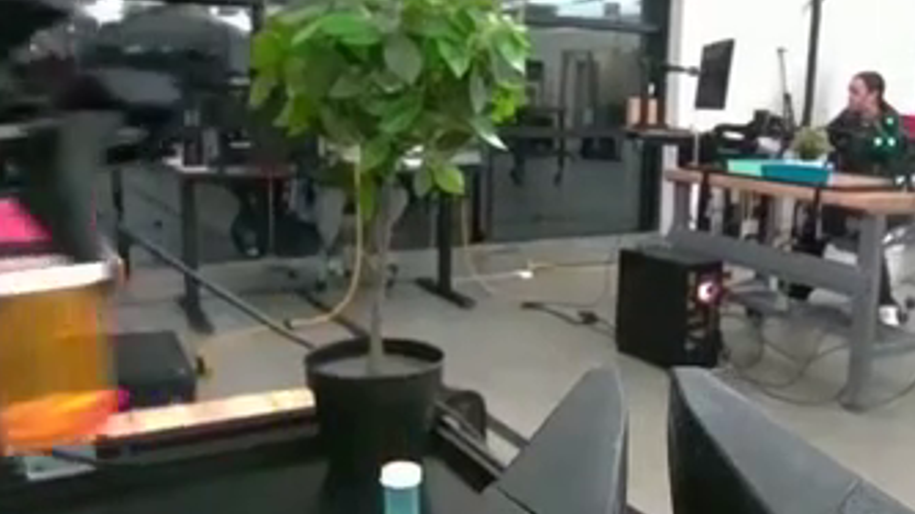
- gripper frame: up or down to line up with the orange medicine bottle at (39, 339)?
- down
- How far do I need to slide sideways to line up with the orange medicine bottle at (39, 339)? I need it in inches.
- left 8.2 inches
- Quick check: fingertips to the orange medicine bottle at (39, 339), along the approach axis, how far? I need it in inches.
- 7.8 inches
